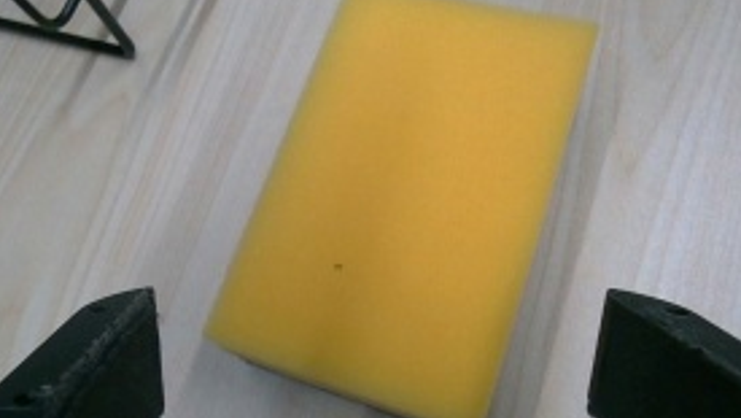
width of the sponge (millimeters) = 67
